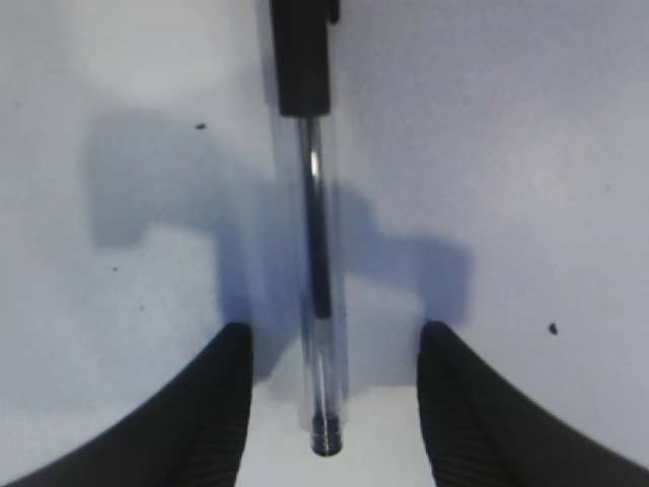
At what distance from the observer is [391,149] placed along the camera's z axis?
0.103 meters

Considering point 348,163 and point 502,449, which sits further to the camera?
point 348,163

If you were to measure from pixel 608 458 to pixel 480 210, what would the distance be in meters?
0.054

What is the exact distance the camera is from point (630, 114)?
103 millimetres

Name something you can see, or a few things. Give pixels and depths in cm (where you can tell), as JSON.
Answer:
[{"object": "clear pen", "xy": [319, 265]}, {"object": "table", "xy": [528, 151], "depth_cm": 10.5}]

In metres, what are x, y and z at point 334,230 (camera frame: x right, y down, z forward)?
(0.002, 0.001, 0.108)

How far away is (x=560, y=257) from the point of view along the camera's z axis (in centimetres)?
11.3

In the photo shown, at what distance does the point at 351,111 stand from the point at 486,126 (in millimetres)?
28

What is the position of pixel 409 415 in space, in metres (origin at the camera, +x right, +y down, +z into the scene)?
(0.021, 0.048, 0.127)

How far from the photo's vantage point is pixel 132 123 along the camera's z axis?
0.099m

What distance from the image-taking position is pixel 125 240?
0.107 metres

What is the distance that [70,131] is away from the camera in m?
0.099

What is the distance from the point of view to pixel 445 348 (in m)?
0.103

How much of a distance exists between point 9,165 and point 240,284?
52mm

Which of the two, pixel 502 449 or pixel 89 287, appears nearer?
pixel 502 449

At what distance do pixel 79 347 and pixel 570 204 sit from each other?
4.52 inches

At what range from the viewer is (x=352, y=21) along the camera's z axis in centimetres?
9.4
